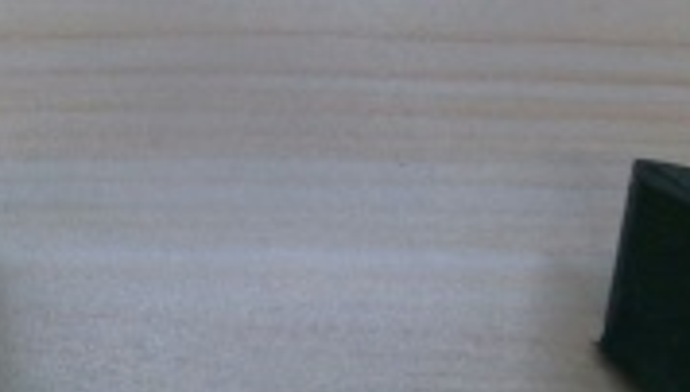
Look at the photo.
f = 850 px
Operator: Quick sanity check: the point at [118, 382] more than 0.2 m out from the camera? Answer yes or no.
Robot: No
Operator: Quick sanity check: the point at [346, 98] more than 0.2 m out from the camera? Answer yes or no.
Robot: No
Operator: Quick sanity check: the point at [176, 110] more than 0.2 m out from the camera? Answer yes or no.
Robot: No
